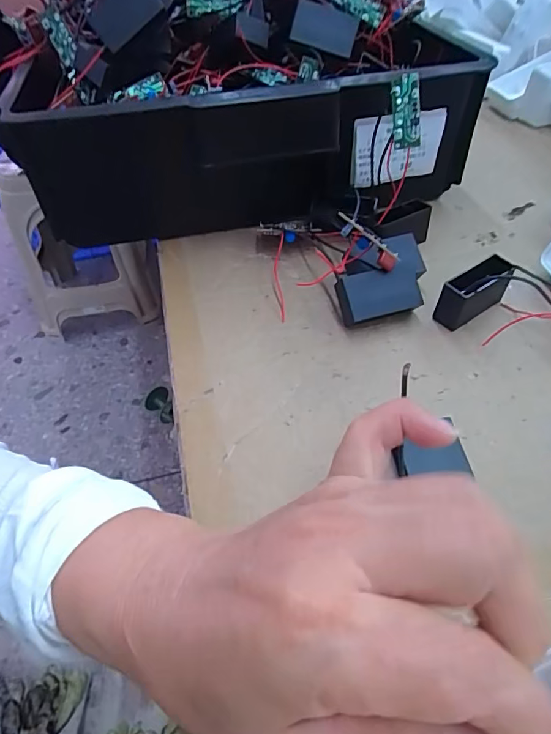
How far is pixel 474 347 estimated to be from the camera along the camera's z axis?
291mm

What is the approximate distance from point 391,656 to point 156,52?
42.7 centimetres

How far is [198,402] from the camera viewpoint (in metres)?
0.272

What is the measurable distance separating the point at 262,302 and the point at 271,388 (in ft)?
0.258

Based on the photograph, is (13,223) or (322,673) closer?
(322,673)

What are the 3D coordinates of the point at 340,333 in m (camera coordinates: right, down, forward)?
(0.041, -0.021, 0.308)

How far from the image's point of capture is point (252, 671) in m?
0.113

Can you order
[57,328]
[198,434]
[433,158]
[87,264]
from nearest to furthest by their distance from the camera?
[198,434] → [433,158] → [57,328] → [87,264]

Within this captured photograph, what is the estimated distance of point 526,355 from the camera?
28.5cm

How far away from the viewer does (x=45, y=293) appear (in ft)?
4.600

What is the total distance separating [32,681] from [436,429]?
0.323 m

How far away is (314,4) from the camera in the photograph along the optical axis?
0.366 meters

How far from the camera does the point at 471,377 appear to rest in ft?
0.908

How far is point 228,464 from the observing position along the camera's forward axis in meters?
0.245

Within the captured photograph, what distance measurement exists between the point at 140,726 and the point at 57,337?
1344mm

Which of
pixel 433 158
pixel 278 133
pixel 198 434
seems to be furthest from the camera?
pixel 433 158

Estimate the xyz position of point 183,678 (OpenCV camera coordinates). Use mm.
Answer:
(-24, 82, 129)

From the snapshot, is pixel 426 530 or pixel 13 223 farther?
pixel 13 223

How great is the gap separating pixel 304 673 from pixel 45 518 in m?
0.113

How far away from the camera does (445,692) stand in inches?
4.09

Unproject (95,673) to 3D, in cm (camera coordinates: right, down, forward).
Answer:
(-12.2, 20.7, 33.0)

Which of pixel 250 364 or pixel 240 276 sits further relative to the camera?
pixel 240 276

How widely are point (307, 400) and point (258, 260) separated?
0.141m
